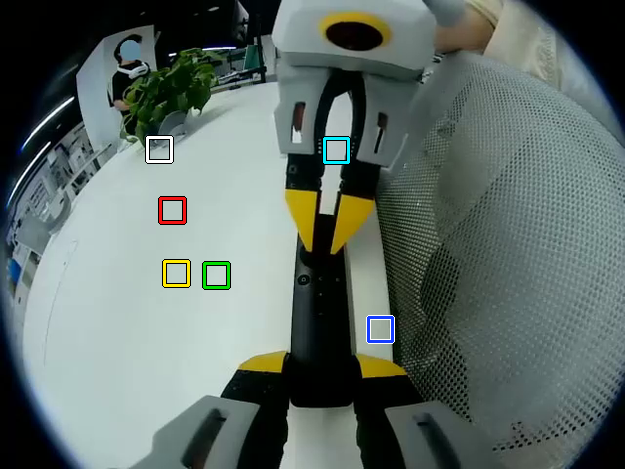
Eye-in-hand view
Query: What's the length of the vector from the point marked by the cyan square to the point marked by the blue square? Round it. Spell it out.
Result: twenty-six centimetres
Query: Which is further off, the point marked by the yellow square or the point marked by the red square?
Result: the point marked by the red square
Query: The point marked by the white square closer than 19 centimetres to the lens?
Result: no
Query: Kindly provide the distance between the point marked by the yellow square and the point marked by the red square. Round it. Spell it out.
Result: eleven centimetres
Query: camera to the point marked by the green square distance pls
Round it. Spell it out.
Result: sixteen centimetres
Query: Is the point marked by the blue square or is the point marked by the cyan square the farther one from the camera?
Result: the point marked by the cyan square
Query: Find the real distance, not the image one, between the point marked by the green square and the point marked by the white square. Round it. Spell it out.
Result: fifty-one centimetres
